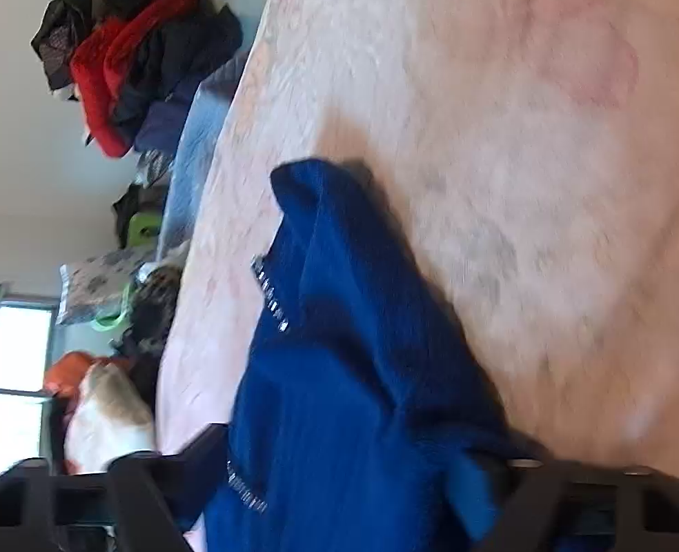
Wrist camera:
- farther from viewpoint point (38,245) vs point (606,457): Point (38,245).
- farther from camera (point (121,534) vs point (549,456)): Point (549,456).
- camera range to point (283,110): 34.3 cm.
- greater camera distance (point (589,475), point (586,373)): Point (586,373).
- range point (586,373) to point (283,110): 28.7 cm.
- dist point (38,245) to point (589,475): 300.1 cm.
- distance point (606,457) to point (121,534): 10.1 cm.
